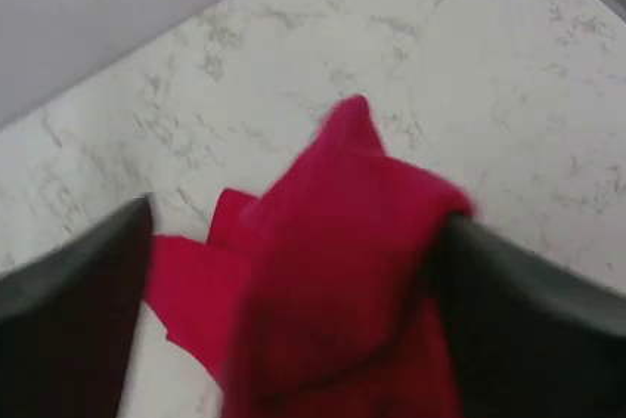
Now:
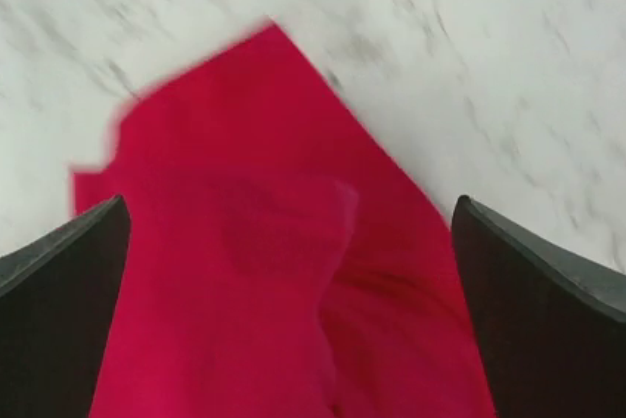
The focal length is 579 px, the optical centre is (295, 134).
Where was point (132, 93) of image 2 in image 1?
[192, 207]
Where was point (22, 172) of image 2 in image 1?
hidden
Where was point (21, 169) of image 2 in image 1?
hidden
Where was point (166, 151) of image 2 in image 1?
[220, 244]
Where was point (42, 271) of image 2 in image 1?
on the gripper
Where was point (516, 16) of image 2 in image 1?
[472, 116]
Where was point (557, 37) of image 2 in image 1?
[503, 126]
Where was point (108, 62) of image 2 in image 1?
[176, 189]
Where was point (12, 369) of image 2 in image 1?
on the gripper
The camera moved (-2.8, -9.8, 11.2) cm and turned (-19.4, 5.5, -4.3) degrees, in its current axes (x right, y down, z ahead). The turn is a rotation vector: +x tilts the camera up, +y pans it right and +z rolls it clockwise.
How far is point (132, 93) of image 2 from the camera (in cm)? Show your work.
Match in image 1: (192, 207)
Lens distortion: small
Corrected for the turn = (192, 207) rotated by (19.4, -5.5, 4.3) degrees = (133, -2)
Parallax in y = -2 - 93 = -95 px
Pixels from centre = -2 - 134 = -136 px
Depth = (focal length × move down - pixels from centre × move ahead) / parallax = (579 × (-9.8) - (-136) × 11.2) / (-95) = (-5674.2 - (-1523.2)) / (-95) = -4151 / (-95) = 43.7 cm
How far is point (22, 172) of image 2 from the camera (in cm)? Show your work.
Match in image 1: hidden, so can't triangulate
Depth by eye ≈ 45.2 cm
